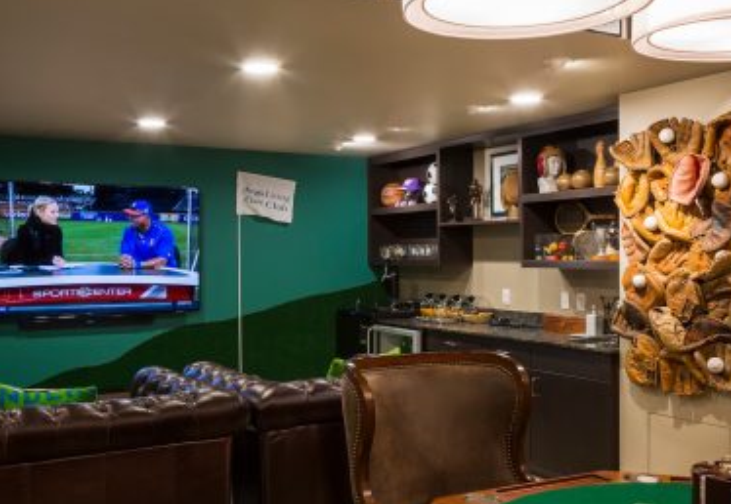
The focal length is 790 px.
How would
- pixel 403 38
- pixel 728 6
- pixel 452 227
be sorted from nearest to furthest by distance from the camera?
pixel 728 6, pixel 403 38, pixel 452 227

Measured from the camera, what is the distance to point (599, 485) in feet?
6.24

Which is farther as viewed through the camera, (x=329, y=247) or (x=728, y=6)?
(x=329, y=247)

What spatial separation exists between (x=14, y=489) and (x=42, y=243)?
3576 millimetres

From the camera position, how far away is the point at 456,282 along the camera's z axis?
6738 mm

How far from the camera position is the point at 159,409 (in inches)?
110

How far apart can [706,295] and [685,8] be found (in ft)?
9.81

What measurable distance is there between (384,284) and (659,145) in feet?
11.4

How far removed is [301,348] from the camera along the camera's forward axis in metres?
6.94

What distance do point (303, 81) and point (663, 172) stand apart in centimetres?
198

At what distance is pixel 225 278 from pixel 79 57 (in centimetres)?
316

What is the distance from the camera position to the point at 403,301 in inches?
276

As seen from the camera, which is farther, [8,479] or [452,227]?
[452,227]

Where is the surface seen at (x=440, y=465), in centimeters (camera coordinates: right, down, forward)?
(23, 66, 244)

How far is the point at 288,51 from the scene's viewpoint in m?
3.69

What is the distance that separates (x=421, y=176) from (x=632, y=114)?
8.41 ft

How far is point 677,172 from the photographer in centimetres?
425

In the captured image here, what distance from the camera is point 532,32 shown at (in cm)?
151

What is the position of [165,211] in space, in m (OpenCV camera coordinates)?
(-1.59, -0.32, 6.28)

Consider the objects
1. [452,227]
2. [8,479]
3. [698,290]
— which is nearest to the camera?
[8,479]

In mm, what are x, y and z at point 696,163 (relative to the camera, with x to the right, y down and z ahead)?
(1694, -450, 4181)

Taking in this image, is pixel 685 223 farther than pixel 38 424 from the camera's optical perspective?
Yes

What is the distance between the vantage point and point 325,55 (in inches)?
148
